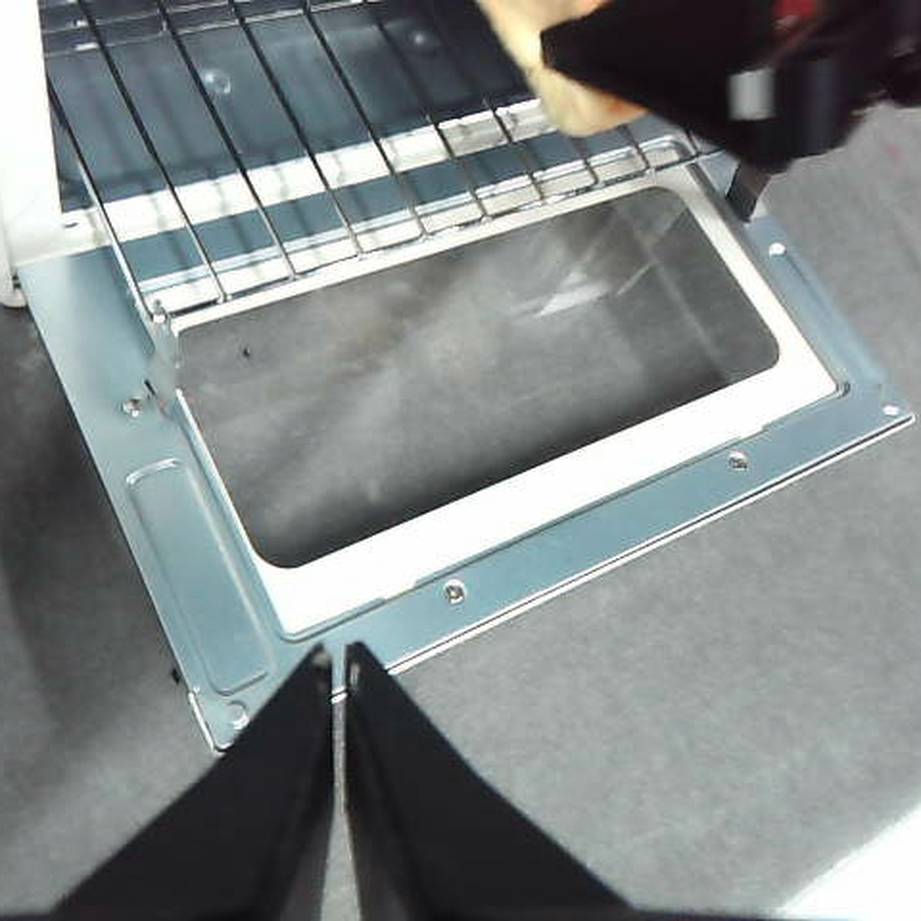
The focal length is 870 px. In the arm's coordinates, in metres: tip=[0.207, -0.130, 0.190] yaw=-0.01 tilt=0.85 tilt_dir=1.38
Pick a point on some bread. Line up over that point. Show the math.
Bread: pixel (580, 110)
Where the gripper would land: (241, 803)
Offset right in the picture: about 0.079 m
Offset up in the picture: about 0.175 m
Picture right, in the arm's axes = (cos(yaw), sin(yaw)) = (cos(-0.01), sin(-0.01)) = (1.000, -0.010)
Picture up, in the arm's axes = (-sin(yaw), cos(yaw)) = (0.010, 1.000)
Move = offset right * picture right + offset up * picture up = 0.079 * (1.000, -0.010) + 0.175 * (0.010, 1.000) = (0.081, 0.174) m
Target = tip + move = (0.207, -0.130) + (0.081, 0.174) = (0.288, 0.044) m
Distance to move = sqrt(0.081^2 + 0.174^2) = 0.192 m
Lined up before moving (within 0.02 m)? 0.192 >= 0.02, so no
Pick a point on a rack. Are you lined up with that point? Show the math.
Rack: pixel (269, 167)
Where the gripper would land: (241, 803)
Offset right in the picture: about -0.005 m, after correcting for the viewing angle (in raw pixels, the point is right of the landing spot)
Offset up in the picture: about 0.194 m
Picture right, in the arm's axes = (cos(yaw), sin(yaw)) = (cos(-0.01), sin(-0.01)) = (1.000, -0.010)
Picture up, in the arm's axes = (-sin(yaw), cos(yaw)) = (0.010, 1.000)
Move = offset right * picture right + offset up * picture up = -0.005 * (1.000, -0.010) + 0.194 * (0.010, 1.000) = (-0.003, 0.194) m
Target = tip + move = (0.207, -0.130) + (-0.003, 0.194) = (0.204, 0.064) m
Distance to move = sqrt((-0.003)^2 + 0.194^2) = 0.194 m
Lined up (within 0.02 m)? 0.194 >= 0.02, so no
